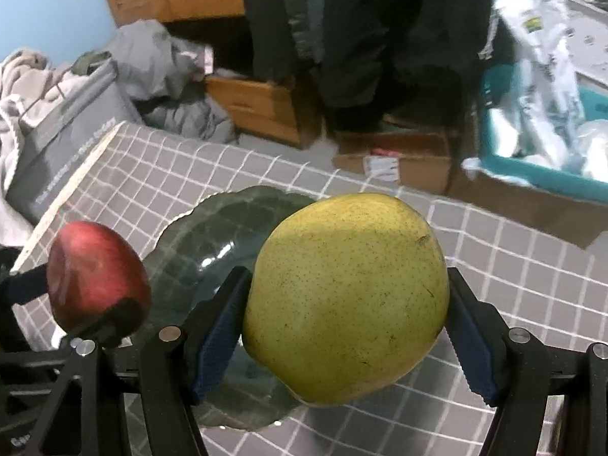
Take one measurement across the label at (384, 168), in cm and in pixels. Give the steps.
Actual size ~ 7.9 cm
Edges: (363, 167), (398, 169)
Size in the image = sqrt((398 - 363)**2 + (169 - 167)**2) = 35 px
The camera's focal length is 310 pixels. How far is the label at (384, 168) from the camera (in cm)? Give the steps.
Distance from the camera = focal length * actual size / size in the image = 310 * 7.9 / 35 = 70.0 cm
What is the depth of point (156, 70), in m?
0.647
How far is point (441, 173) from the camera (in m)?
0.683
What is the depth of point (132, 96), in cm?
65.6
